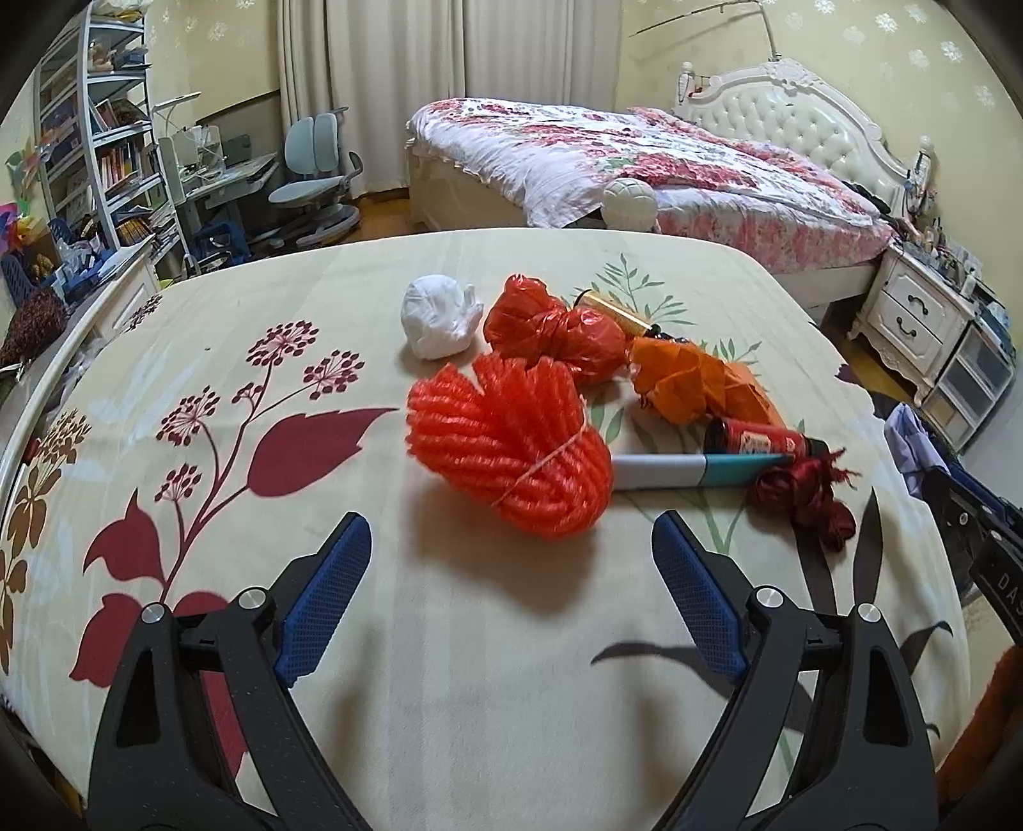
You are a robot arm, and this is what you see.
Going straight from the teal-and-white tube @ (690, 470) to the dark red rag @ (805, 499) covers 2 inches.
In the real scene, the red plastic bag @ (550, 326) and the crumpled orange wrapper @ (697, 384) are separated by 3 inches, point to point.
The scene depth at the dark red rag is 5 inches.
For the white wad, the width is 2 inches.
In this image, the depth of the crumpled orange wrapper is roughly 6 inches.
